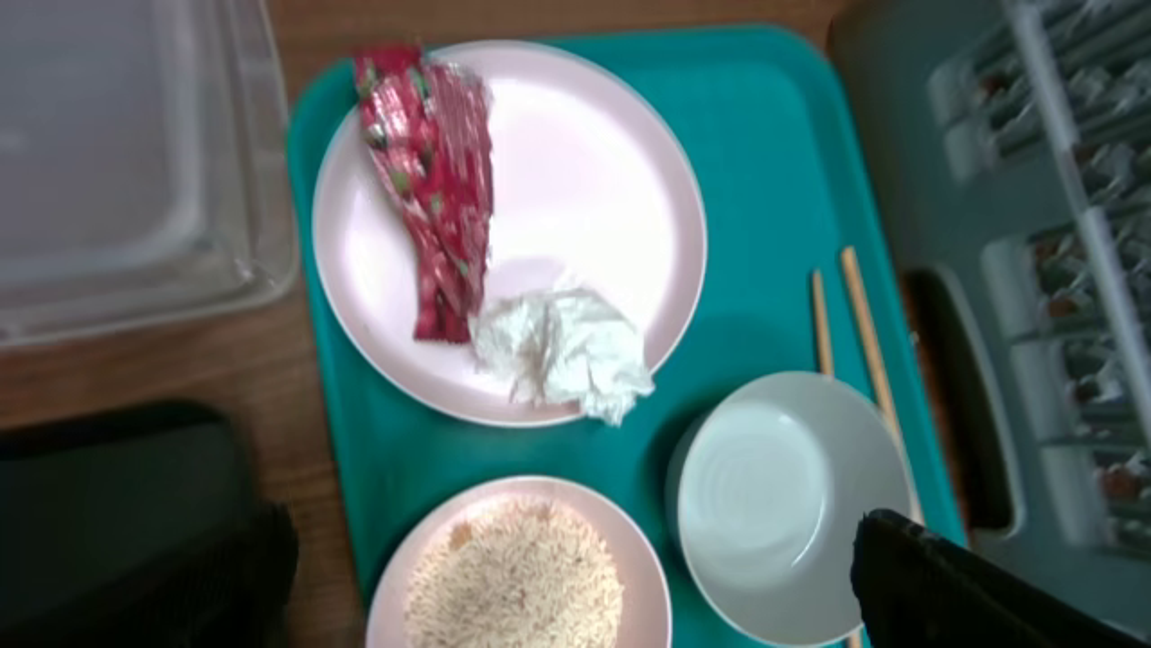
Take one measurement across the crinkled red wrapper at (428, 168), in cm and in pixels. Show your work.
Physical span ≈ 13.2 cm
Edges: (416, 47), (447, 340)
Span in the image = √((447 - 416)² + (340 - 47)²) = 295 px
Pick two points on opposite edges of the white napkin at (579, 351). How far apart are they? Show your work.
Physical span ≈ 8.0 cm
Edges: (472, 326), (645, 367)
Span in the image = √((645 - 472)² + (367 - 326)²) = 178 px
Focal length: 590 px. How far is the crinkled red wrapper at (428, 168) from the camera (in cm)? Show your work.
Distance = focal length × physical span / span in the image = 590 × 13.2 / 295 = 26.4 cm
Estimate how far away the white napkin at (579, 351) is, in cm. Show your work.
Distance = focal length × physical span / span in the image = 590 × 8.0 / 178 = 26.5 cm
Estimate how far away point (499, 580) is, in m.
0.260
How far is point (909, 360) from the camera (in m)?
0.325
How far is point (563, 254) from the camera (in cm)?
29.7
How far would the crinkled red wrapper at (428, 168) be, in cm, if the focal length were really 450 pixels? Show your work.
Distance = focal length × physical span / span in the image = 450 × 13.2 / 295 = 20.1 cm
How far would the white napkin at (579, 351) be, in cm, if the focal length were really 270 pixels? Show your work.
Distance = focal length × physical span / span in the image = 270 × 8.0 / 178 = 12.1 cm
